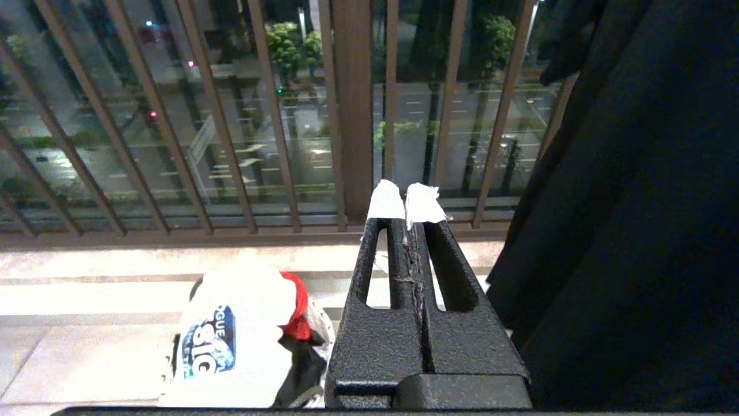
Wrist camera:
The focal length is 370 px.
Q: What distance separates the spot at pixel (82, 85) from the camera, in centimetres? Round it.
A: roughly 79 centimetres
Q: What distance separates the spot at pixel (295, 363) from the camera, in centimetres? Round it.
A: roughly 76 centimetres
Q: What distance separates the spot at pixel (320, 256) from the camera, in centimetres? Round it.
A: roughly 106 centimetres
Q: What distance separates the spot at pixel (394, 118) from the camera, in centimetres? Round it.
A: roughly 84 centimetres
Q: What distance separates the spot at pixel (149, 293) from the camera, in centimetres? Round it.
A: roughly 117 centimetres
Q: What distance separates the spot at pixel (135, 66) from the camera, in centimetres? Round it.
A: roughly 76 centimetres
